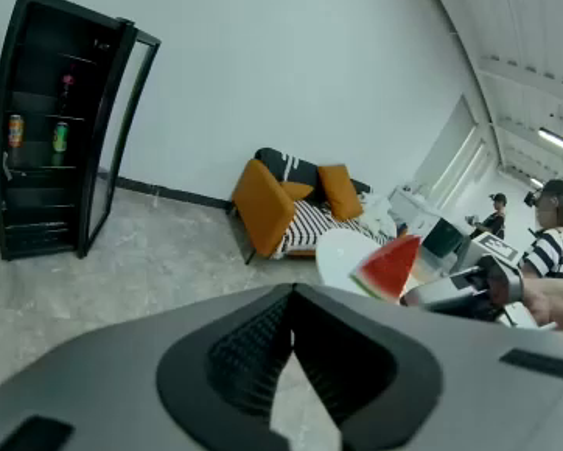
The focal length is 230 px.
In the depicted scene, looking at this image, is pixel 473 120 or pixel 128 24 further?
pixel 473 120

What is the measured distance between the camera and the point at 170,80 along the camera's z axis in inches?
45.06

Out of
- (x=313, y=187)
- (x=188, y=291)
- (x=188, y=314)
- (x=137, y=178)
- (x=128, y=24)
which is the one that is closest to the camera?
(x=188, y=314)

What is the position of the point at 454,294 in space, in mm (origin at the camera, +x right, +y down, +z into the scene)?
(181, 82, 218)

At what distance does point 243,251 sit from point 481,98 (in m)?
3.76

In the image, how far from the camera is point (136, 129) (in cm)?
126.6

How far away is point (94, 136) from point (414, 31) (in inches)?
95.32

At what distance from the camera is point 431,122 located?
227.1cm

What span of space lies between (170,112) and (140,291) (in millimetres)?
1036

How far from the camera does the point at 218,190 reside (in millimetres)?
1810

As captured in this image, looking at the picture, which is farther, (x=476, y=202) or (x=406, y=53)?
(x=476, y=202)

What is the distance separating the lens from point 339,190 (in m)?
2.02

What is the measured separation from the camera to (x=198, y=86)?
1.23 metres

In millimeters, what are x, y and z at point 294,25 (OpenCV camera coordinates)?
(72, -1262, 1151)

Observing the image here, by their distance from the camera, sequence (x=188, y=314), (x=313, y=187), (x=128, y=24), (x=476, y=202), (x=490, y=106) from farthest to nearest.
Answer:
(x=476, y=202), (x=490, y=106), (x=313, y=187), (x=128, y=24), (x=188, y=314)

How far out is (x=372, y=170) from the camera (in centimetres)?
236.1

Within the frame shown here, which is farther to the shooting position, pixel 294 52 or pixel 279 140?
pixel 279 140

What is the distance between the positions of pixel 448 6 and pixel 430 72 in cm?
67.7

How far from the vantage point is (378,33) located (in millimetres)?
1348

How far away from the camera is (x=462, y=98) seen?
225.9 centimetres

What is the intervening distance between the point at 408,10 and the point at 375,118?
1.03 m

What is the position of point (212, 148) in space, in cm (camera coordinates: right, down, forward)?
(-49.3, -52.6, 155.3)

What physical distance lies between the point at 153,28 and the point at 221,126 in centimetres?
74.4
